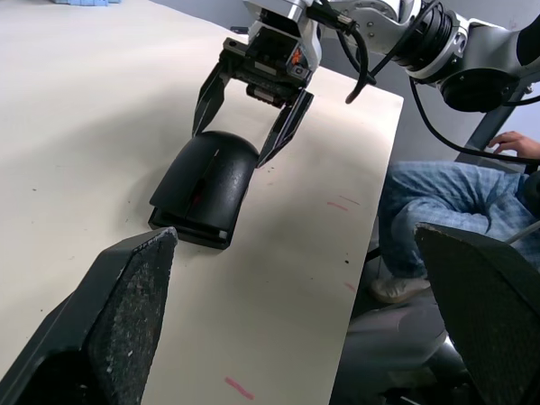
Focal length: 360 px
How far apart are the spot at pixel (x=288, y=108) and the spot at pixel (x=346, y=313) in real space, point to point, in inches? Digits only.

7.0

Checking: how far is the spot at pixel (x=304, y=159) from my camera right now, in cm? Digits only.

39.1

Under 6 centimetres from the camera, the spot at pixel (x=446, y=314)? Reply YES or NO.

NO.

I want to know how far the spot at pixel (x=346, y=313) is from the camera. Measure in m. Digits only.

0.231

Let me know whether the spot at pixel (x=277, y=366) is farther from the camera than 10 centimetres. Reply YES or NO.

YES.

